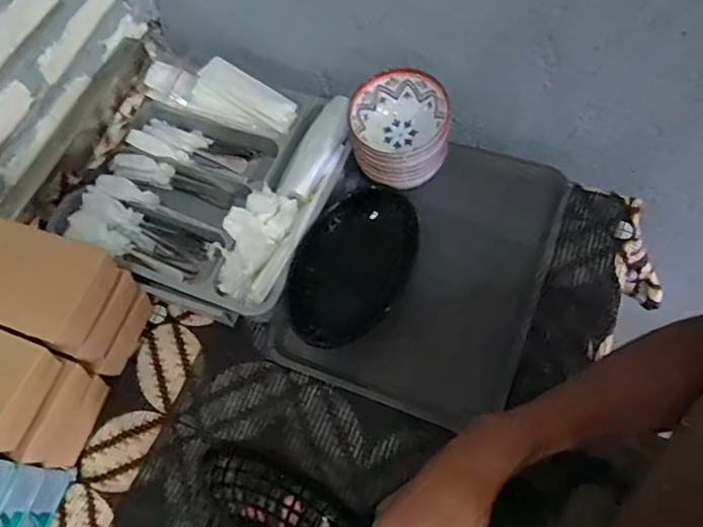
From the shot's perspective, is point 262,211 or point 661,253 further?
point 661,253

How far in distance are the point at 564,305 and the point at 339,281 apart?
10.77 inches

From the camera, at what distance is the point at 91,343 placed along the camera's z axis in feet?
2.019

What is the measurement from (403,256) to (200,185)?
298 mm

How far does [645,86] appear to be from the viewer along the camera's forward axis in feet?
2.186

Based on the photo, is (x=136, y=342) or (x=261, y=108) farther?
(x=261, y=108)

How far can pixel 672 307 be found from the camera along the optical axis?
87.9cm

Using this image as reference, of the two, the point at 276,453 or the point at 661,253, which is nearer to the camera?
the point at 276,453

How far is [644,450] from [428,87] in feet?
1.512

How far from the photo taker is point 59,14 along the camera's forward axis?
0.711 meters

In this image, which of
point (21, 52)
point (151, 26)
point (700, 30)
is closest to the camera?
point (700, 30)

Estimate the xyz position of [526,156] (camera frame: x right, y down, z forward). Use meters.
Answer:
(0.264, -0.161, 0.852)

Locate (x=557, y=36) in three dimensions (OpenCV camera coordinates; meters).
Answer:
(0.233, -0.256, 0.639)

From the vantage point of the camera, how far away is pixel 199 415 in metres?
0.663

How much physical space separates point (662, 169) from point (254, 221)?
1.823ft

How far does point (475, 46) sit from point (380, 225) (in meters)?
0.255

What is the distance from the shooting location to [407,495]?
40.9 cm

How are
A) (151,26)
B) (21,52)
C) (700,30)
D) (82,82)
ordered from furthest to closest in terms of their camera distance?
1. (151,26)
2. (82,82)
3. (21,52)
4. (700,30)

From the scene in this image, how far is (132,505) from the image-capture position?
24.63 inches

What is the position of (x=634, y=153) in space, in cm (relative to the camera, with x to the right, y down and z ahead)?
(38.3, -14.9, 76.4)

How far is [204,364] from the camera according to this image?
69.5 cm

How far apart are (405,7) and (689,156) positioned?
41.8 centimetres

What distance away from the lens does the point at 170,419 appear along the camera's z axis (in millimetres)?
666
